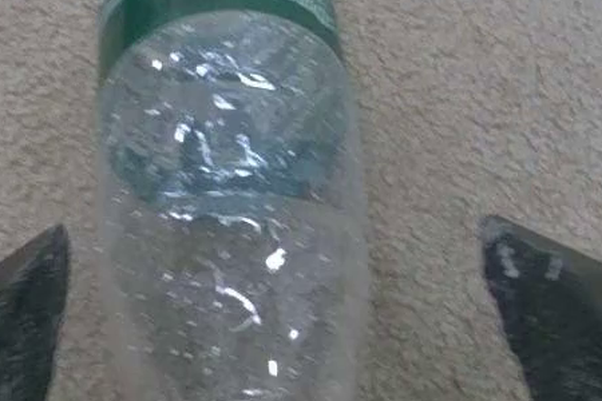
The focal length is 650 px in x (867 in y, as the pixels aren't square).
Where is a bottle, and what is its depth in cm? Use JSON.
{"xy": [225, 209], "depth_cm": 11.8}
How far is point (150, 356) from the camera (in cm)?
11.5
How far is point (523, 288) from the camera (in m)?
0.108
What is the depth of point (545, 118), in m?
0.193
